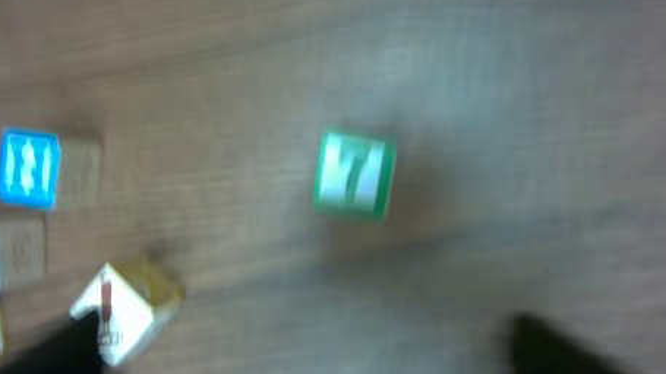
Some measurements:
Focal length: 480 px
Tell me the distance between the camera and point (191, 262). Answer: Estimated at 23.0 centimeters.
Is point (275, 73) less than 50 centimeters away from where the picture was taken? Answer: Yes.
What's the range from the camera to point (660, 78)? Answer: 19.0 centimeters.
Is point (31, 273) located more distant from the camera compared to point (514, 27)? Answer: Yes.
Camera-to-point (319, 247) range? Answer: It's 21.8 centimeters away.
Guess how far point (619, 209) is from the lens. Answer: Estimated at 19.6 centimeters.
If you measured straight from point (619, 209) to point (514, 27) with a ruler, what would you get? Answer: That's roughly 8.7 centimeters.
How far is point (191, 262) away from point (275, 73)? Answer: ~9.9 centimeters
